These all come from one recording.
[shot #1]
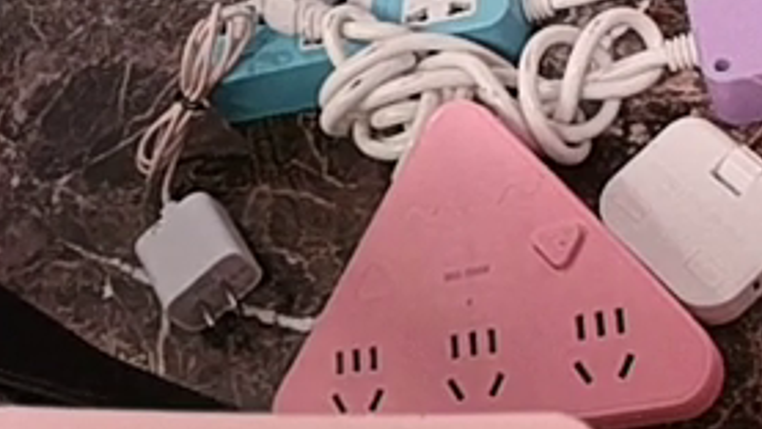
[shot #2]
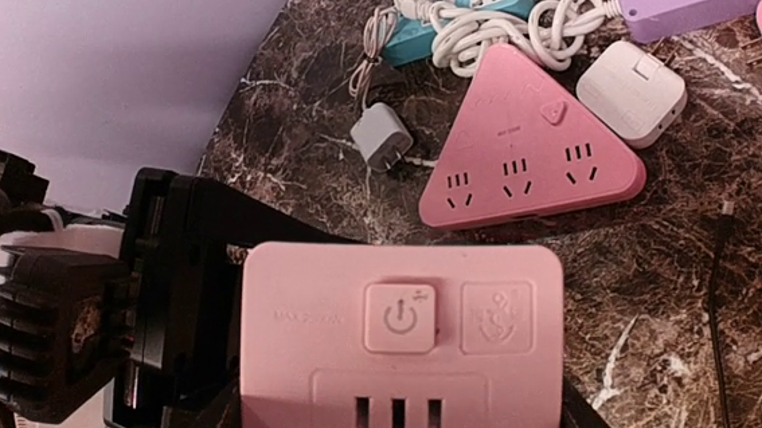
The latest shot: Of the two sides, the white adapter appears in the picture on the right.
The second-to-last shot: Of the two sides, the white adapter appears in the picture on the right.
